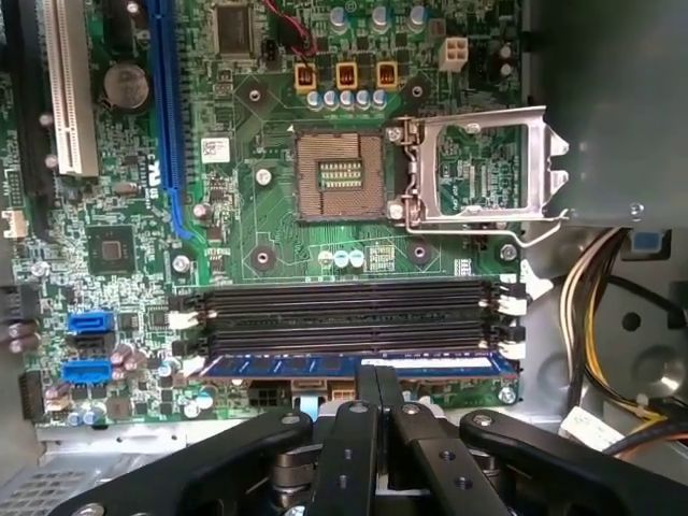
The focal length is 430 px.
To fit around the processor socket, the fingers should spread 40mm.
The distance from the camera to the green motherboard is 200mm.
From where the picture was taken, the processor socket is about 198mm away.
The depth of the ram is 191mm.
